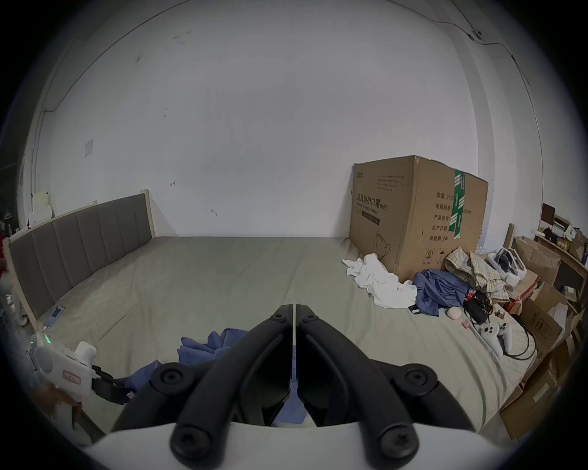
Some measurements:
depth from camera for the shirt near [209, 347]
(Unit: m) 0.321
Relative to the camera, is pixel [293, 244] farther off than pixel [375, 302]? Answer yes or no. Yes
Does pixel [274, 186] sit beyond the 1.8 m mark from the camera? Answer yes or no. No
I'm checking: pixel [204, 247] further than 2 m from the camera? Answer yes or no. No
Is the separation between pixel [254, 103] and the camera under 0.37 m? Answer yes or no. No
Tell me the distance from the camera to pixel [229, 147]. (Unit: m) 0.983
Determine the distance from the shirt near [209, 347] to pixel [375, 302]. (Unit: m) 0.500
please estimate depth for pixel [345, 179]
(Unit: m) 1.064
